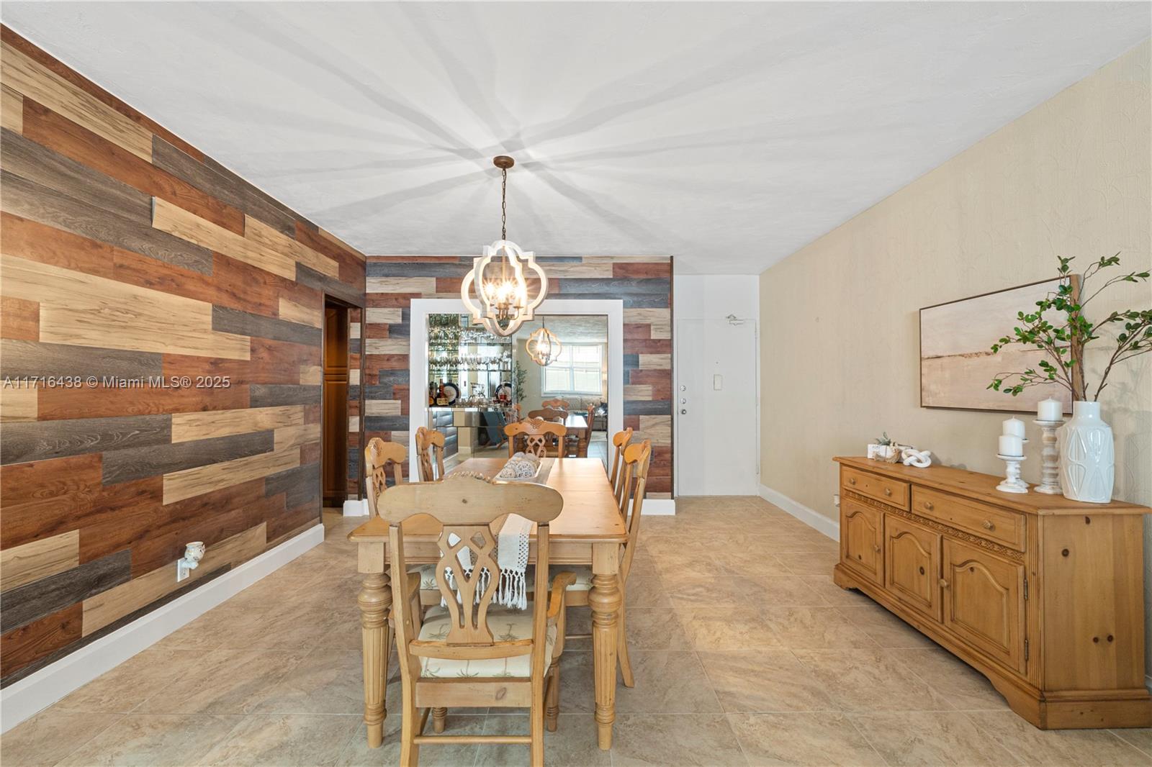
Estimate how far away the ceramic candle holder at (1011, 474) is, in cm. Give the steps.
Opposite edges: (1012, 456), (1012, 493)
True size: about 16.3 cm
Apparent size = 493 - 456 = 37 px
Focal length: about 480 px
Distance = focal length * true size / apparent size = 480 * 16.3 / 37 = 211.5 cm
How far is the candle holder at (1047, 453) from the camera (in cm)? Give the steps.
Opposite edges: (1050, 421), (1048, 494)
True size: about 31.3 cm
Apparent size = sqrt((1050 - 1048)^2 + (494 - 421)^2) = 73 px
Distance = focal length * true size / apparent size = 480 * 31.3 / 73 = 205.8 cm
